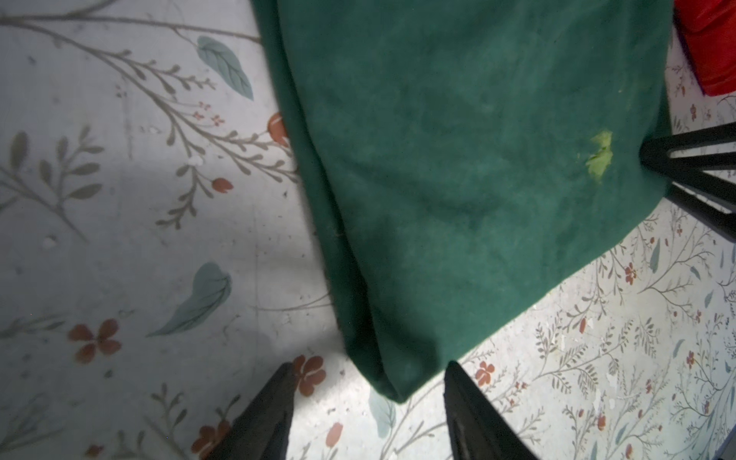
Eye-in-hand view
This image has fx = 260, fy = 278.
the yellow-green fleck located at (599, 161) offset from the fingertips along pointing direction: 96 millimetres
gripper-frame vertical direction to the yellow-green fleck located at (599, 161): Up
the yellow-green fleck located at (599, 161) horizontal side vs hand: Right
